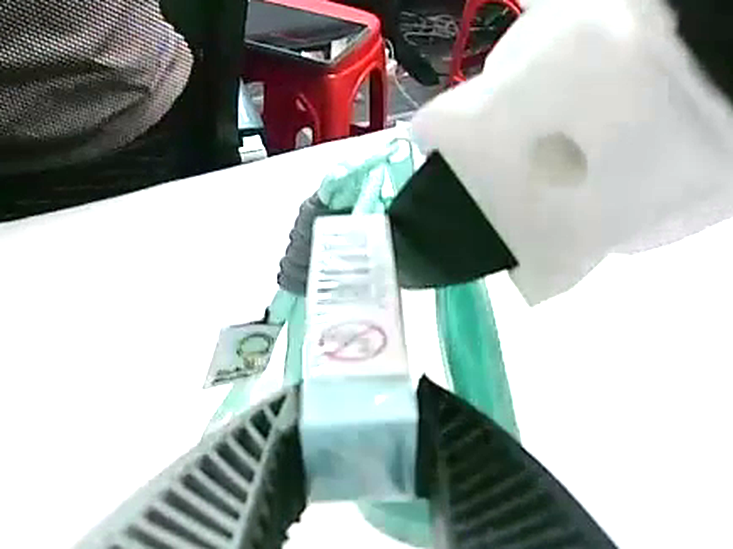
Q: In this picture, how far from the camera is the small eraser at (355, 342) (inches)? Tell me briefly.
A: It's 5.2 inches away.
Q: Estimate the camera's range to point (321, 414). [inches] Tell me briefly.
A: I'd say 4.7 inches.
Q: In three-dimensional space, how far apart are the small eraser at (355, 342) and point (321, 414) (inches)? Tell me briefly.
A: Best guess: 0.7 inches.
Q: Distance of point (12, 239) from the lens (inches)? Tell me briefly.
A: Approximately 19.6 inches.
